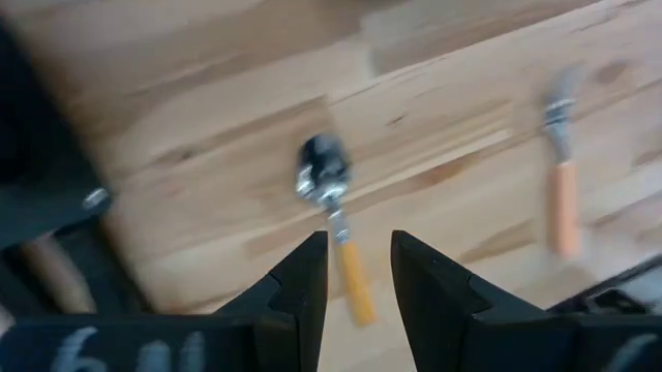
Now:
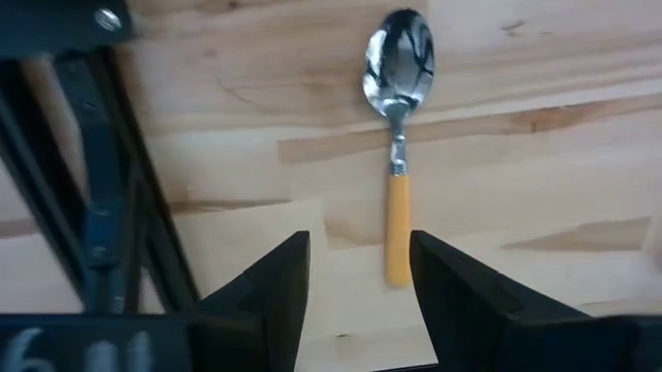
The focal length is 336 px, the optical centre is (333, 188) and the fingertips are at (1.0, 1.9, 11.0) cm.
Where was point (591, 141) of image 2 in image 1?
[474, 179]
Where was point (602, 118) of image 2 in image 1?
[477, 162]
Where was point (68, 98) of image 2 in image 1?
[72, 260]
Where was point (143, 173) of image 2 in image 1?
[136, 296]
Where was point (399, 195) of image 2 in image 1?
[349, 255]
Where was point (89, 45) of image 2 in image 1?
[83, 217]
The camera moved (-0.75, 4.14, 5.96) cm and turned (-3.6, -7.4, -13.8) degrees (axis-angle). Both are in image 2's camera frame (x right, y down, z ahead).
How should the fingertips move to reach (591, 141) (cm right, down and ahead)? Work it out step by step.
In image 1: (474, 179)
Lens distortion: small
Corrected for the turn = (474, 179) rotated by (3.6, 7.4, 13.8) degrees = (528, 198)
Shift in x = 528 - 591 = -63 px
Pixels from centre = 528 - 333 = 195 px
Depth = (focal length × move right - pixels from centre × move ahead) / shift = (336 × (-0.75) - 195 × 5.96) / (-63) = (-252 - 1162.2) / (-63) = -1414.2 / (-63) = 22.4 cm
Right of the camera ≈ 17.4 cm
Down from the camera ≈ -3.2 cm
From the fingertips = (right, down, depth) - fingertips = (17.4, -3.2, 22.4) - (1.0, 1.9, 11.0) = (16.4, -5.1, 11.4) cm
Between the fingers? no
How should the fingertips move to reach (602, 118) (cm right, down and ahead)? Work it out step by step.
In image 1: (477, 162)
Lens distortion: small
Corrected for the turn = (477, 162) rotated by (3.6, 7.4, 13.8) degrees = (537, 182)
Shift in x = 537 - 602 = -65 px
Pixels from centre = 537 - 333 = 204 px
Depth = (focal length × move right - pixels from centre × move ahead) / shift = (336 × (-0.75) - 204 × 5.96) / (-65) = (-252 - 1215.84) / (-65) = -1467.84 / (-65) = 22.6 cm
Right of the camera ≈ 18.4 cm
Down from the camera ≈ -4.8 cm
From the fingertips = (right, down, depth) - fingertips = (18.4, -4.8, 22.6) - (1.0, 1.9, 11.0) = (17.4, -6.7, 11.6) cm
Between the fingers? no
